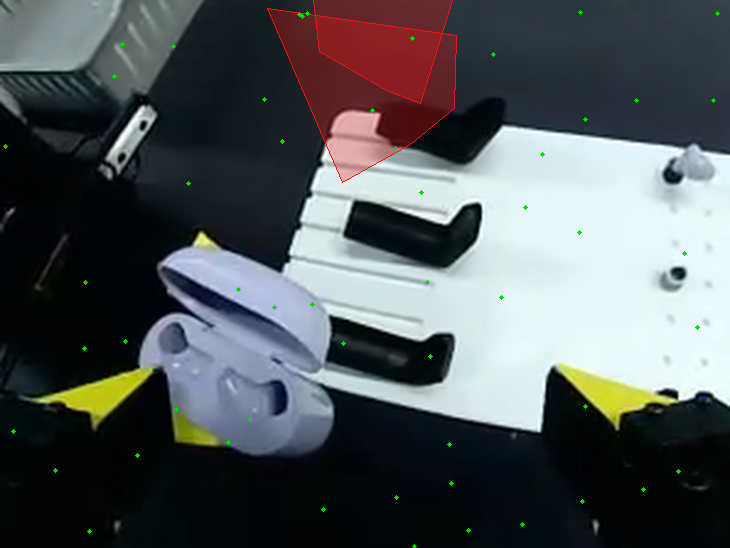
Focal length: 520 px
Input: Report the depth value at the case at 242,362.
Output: Close to 120 millimeters.
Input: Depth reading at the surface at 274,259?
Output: 286 millimeters from the camera.
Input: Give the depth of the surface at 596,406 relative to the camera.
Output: 88 millimeters from the camera.
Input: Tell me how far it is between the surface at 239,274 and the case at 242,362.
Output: Somewhere around 21 millimeters.
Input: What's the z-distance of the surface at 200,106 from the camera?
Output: 346 millimeters or so.
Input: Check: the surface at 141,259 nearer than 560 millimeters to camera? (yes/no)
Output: yes
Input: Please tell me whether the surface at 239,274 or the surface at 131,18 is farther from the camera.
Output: It's the surface at 131,18.
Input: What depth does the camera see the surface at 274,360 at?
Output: Somewhere near 119 millimeters.
